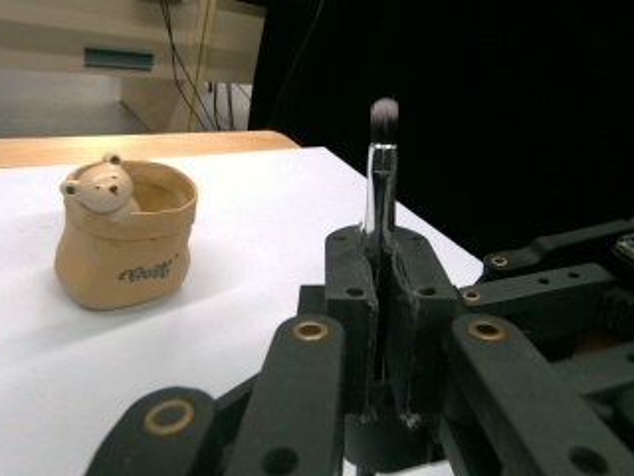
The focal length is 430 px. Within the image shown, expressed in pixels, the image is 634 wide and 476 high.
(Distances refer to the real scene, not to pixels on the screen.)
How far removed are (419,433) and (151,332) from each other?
0.238 m

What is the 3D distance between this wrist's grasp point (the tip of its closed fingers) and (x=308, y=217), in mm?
349

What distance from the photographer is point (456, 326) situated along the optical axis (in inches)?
2.80

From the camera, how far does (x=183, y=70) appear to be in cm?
153.7

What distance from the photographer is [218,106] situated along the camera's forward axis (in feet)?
5.998

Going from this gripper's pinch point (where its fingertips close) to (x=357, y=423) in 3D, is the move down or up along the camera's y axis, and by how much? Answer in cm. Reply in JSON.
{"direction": "down", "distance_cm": 2.8}

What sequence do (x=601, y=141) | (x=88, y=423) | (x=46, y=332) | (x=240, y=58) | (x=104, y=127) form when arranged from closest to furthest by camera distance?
(x=88, y=423), (x=46, y=332), (x=601, y=141), (x=240, y=58), (x=104, y=127)

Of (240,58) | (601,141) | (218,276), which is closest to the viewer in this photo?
(218,276)

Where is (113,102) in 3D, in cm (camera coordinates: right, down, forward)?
(-94.3, -63.2, 202.0)

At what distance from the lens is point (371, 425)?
0.082 metres

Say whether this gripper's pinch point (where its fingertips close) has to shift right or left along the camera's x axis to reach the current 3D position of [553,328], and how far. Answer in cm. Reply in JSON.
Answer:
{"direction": "right", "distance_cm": 6.3}

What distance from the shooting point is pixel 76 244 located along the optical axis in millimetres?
263

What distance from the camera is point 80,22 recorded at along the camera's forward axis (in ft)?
4.199

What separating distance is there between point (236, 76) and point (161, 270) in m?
1.535

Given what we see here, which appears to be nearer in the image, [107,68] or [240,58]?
[107,68]

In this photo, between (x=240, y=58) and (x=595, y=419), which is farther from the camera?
(x=240, y=58)

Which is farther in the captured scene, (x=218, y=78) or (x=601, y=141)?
(x=218, y=78)

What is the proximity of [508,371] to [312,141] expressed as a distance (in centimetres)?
149.2

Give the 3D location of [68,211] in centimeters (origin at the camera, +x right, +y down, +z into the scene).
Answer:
(-14.9, -1.6, 26.1)

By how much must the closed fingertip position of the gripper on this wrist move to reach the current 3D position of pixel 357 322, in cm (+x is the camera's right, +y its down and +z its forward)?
(-0.5, 0.8, -3.5)

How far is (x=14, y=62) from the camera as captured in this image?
4.103 feet

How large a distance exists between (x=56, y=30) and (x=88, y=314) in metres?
1.322

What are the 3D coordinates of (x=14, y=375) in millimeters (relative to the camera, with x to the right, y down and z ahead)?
(-163, 74, 235)

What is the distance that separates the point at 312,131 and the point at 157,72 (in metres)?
0.573

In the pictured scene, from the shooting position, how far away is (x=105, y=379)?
0.813 feet

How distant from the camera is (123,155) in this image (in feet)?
1.604

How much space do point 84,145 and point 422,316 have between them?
0.509m
